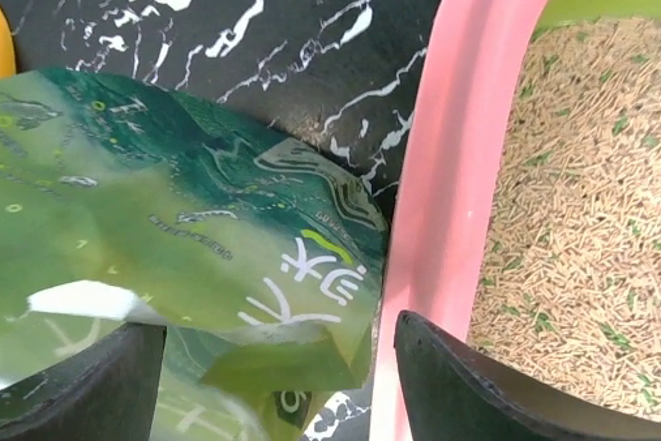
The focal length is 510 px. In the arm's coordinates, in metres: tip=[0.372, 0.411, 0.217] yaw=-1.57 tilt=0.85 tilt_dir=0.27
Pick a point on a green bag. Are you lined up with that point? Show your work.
Green bag: pixel (17, 223)
Going straight down, the gripper lands at: (372, 268)
Error right in the picture ≈ -0.068 m
Error up in the picture ≈ 0.030 m
Picture right, in the arm's axes = (cos(yaw), sin(yaw)) = (cos(-1.57), sin(-1.57)) = (0.001, -1.000)
Picture up, in the arm's axes = (-sin(yaw), cos(yaw)) = (1.000, 0.001)
Move = error right × picture right + error up × picture up = -0.068 × (0.001, -1.000) + 0.030 × (1.000, 0.001) = (0.030, 0.068) m
Target = tip + move = (0.372, 0.411) + (0.030, 0.068) = (0.402, 0.479) m
Distance to move = √(0.030² + 0.068²) = 0.074 m
Lined up (within 0.02 m)? 0.074 ≥ 0.02, so no
